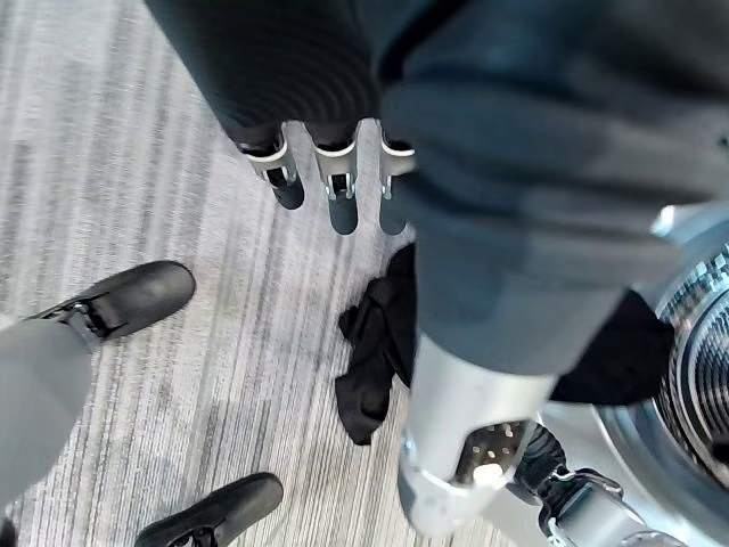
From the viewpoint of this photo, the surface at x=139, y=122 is 38 centimeters away.
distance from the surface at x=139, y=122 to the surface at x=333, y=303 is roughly 31 centimeters
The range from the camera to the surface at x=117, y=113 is 37 centimeters.
